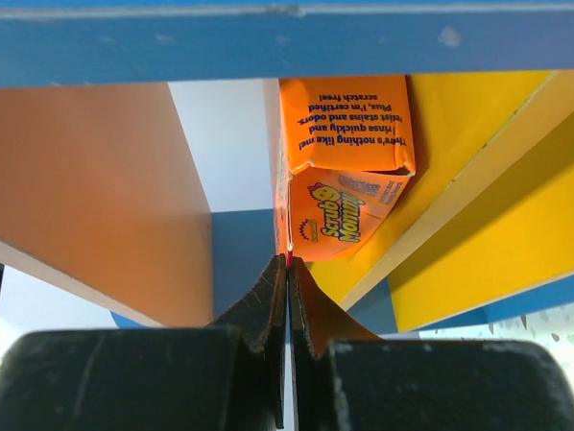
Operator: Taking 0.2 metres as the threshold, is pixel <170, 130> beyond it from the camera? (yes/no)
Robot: yes
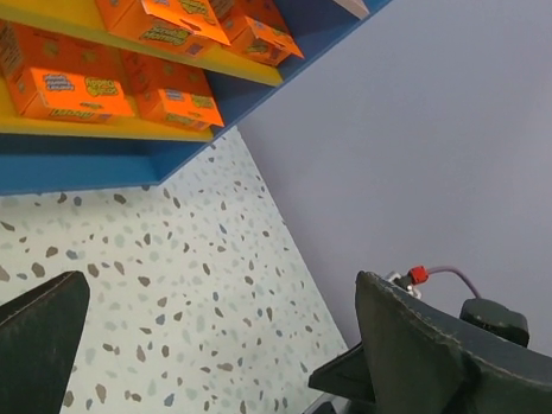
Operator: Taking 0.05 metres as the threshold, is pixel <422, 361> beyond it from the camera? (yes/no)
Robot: yes
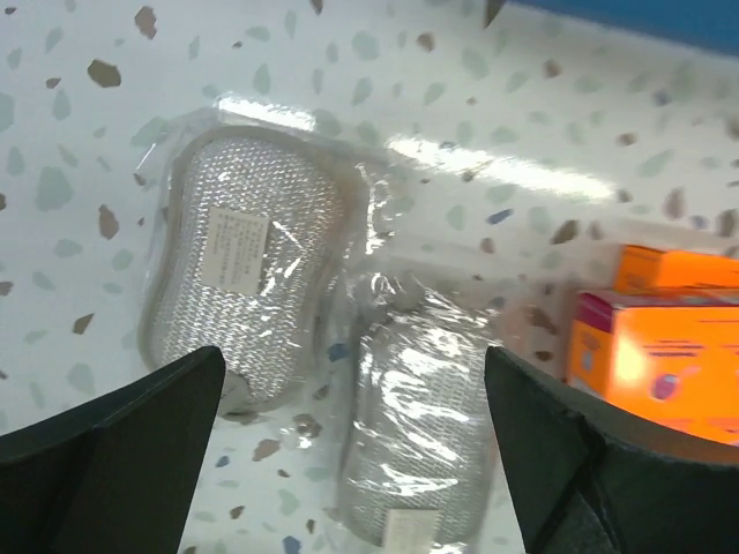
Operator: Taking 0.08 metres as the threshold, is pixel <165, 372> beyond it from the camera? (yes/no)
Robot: yes
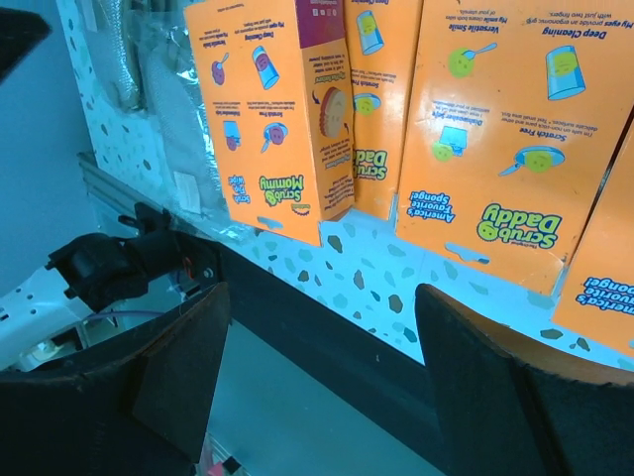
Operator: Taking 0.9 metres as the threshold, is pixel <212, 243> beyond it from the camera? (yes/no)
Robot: no
